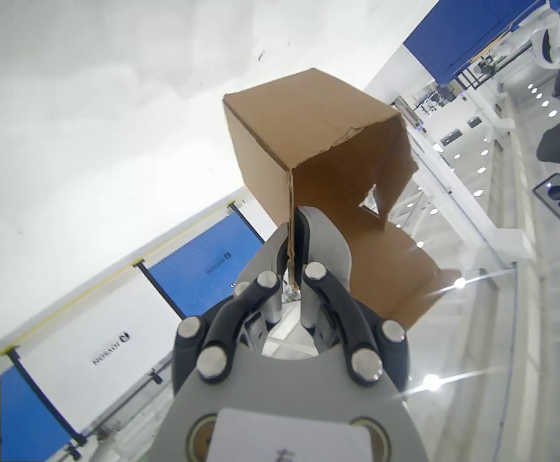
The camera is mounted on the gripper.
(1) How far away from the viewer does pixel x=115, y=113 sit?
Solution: The camera's distance to pixel x=115, y=113 comes out to 0.160 metres.
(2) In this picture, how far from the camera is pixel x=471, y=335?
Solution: The camera sees pixel x=471, y=335 at a depth of 3.513 metres.
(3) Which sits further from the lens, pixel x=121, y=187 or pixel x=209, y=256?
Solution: Looking at pixel x=209, y=256 and pixel x=121, y=187, the one further back is pixel x=209, y=256.
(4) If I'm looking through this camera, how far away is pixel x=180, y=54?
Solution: Seen from the camera, pixel x=180, y=54 lies at a depth of 0.159 metres.
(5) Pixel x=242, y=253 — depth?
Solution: Seen from the camera, pixel x=242, y=253 lies at a depth of 3.195 metres.
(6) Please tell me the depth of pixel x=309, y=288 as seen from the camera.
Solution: The estimated depth of pixel x=309, y=288 from the camera is 0.080 metres.
